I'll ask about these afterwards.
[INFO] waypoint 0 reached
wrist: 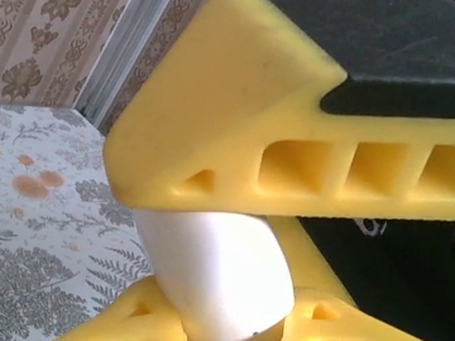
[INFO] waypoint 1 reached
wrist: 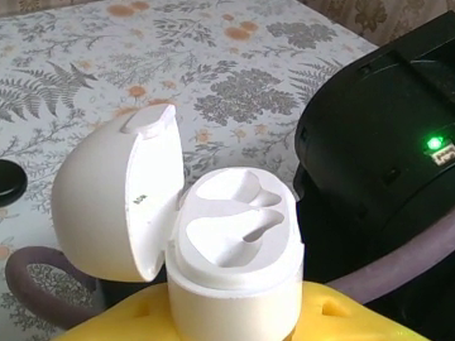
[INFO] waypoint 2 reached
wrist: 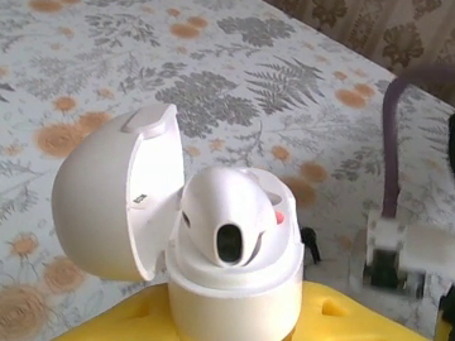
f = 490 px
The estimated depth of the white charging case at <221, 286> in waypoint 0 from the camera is 75 mm.
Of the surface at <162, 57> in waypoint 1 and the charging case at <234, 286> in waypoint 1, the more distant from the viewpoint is the surface at <162, 57> in waypoint 1.
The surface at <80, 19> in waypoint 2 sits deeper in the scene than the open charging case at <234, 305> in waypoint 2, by 546 mm.
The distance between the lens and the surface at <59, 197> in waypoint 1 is 70 mm.
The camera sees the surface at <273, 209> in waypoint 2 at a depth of 77 mm.
